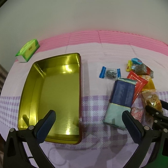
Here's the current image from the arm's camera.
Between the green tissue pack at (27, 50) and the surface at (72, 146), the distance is 18.0 inches.
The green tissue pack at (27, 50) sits 12.4 inches from the camera.
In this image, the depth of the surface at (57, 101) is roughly 8.2 inches.
